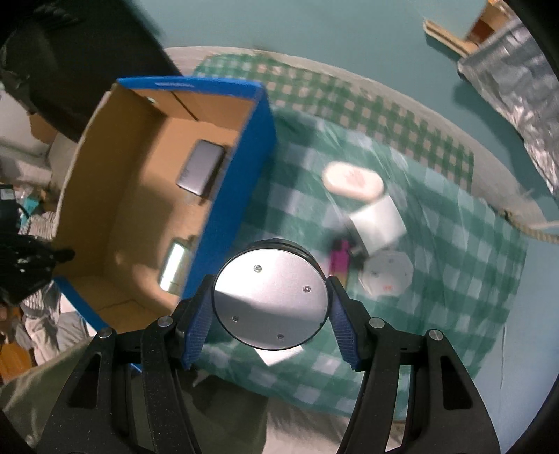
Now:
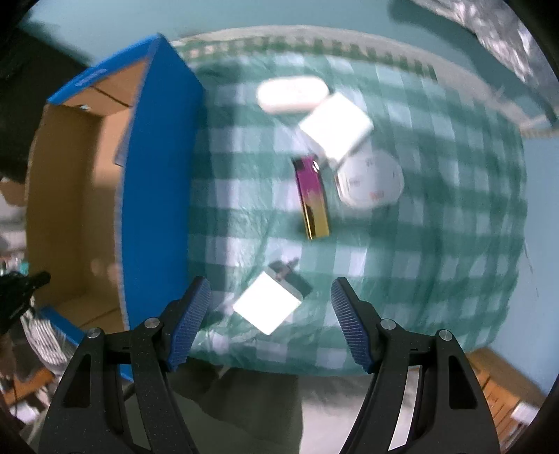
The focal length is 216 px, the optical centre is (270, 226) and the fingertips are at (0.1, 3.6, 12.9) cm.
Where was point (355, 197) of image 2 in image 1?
[370, 284]
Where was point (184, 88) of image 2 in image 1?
[264, 137]
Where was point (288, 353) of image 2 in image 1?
[276, 381]
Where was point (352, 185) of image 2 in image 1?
[372, 275]
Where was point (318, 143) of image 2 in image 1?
[360, 234]
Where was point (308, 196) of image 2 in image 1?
[335, 272]
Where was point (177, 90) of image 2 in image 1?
[258, 142]
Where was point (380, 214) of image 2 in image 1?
[383, 301]
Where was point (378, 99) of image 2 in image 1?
[418, 202]
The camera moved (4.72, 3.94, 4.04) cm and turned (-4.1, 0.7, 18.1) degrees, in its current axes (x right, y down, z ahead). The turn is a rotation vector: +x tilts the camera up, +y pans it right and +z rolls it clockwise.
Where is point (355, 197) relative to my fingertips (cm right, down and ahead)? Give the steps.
In image 1: (370, 284)
Lens distortion: too large to triangulate
Depth by eye ~ 18.6 cm
Right of the camera ~ 7.7 cm
Down from the camera ~ -2.6 cm
From the fingertips = (right, down, depth) - fingertips = (7.7, -2.6, 18.6) - (0.1, 3.6, 12.9) = (7.6, -6.2, 5.7) cm
Between the fingers? no
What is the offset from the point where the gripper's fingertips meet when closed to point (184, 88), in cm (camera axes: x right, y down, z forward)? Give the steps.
In image 1: (264, 137)
Lens distortion: too large to triangulate
Depth by eye ~ 17.5 cm
Right of the camera ~ -8.9 cm
Down from the camera ~ -14.1 cm
From the fingertips = (right, down, depth) - fingertips = (-8.9, -14.1, 17.5) - (0.1, 3.6, 12.9) = (-9.0, -17.7, 4.6) cm
Between the fingers? no
